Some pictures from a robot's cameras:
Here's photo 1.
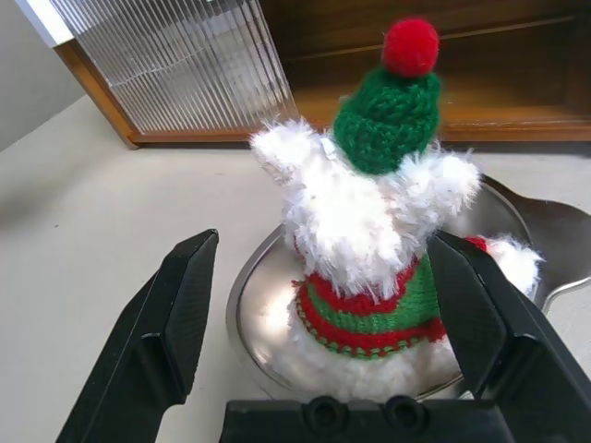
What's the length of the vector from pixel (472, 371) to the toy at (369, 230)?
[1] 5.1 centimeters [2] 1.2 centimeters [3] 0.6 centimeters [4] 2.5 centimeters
[1]
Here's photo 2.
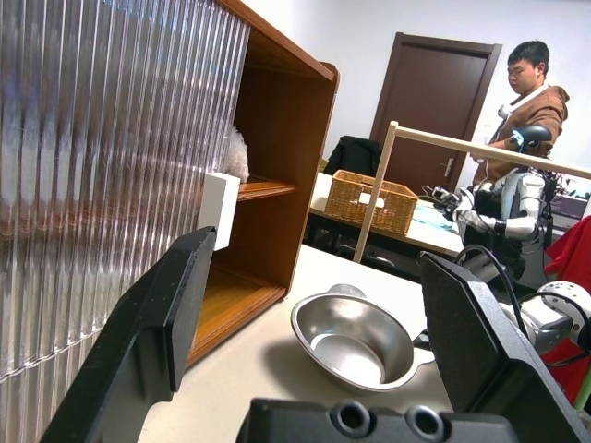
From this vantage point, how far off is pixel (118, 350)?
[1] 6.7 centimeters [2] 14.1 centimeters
[1]
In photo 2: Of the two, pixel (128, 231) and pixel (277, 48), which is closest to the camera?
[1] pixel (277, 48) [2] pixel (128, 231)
[2]
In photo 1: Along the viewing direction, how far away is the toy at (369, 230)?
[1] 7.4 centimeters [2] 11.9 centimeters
[2]
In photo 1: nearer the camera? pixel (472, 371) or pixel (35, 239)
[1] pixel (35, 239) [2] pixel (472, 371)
[2]
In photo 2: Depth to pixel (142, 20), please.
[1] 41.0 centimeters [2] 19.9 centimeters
[2]
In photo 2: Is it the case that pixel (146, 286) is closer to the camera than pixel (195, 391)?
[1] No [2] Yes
[2]
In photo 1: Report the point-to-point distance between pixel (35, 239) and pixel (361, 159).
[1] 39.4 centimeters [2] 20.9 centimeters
[1]
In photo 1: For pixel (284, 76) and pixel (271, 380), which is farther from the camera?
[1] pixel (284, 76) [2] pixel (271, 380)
[1]
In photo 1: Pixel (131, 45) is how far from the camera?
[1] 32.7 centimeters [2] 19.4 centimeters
[1]
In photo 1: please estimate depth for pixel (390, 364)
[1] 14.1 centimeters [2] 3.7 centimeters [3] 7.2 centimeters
[1]
